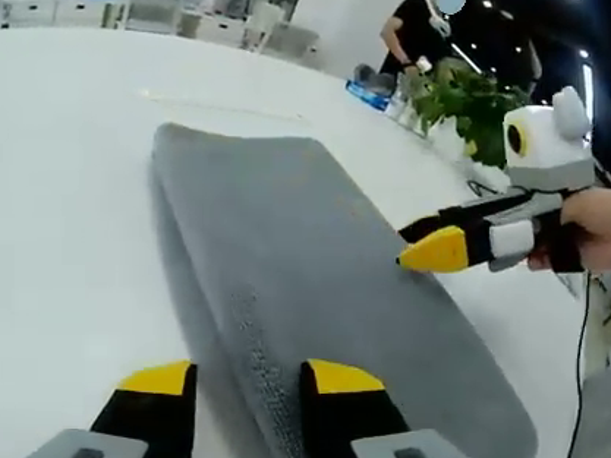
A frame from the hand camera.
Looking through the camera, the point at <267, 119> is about 40 centimetres away.
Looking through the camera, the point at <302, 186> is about 23 centimetres away.
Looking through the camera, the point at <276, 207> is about 20 centimetres away.
